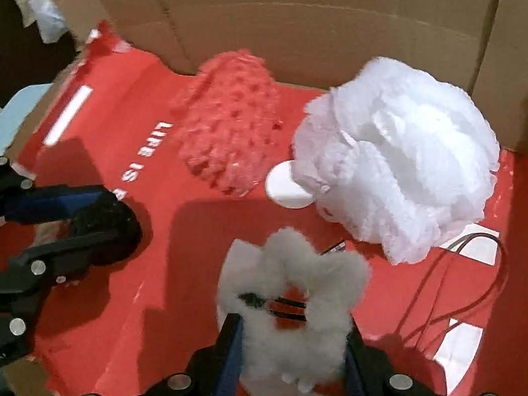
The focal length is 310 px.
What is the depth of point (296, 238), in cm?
12.2
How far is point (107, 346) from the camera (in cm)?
15.3
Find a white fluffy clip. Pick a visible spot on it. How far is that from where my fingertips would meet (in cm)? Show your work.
Where the fingertips would meet: at (290, 329), depth ≈ 12.9 cm
White fluffy clip: at (310, 353), depth ≈ 10.0 cm
Forward = object depth − fingertip depth = 10.0 − 12.9 = -2.9 cm
Right of the fingertips ≈ 0.7 cm
Down from the fingertips ≈ 0.0 cm
Distance = √(forward² + right² + down²) = √((-2.9)² + 0.7² + 0.0²) = 3.0 cm
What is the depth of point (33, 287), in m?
0.09
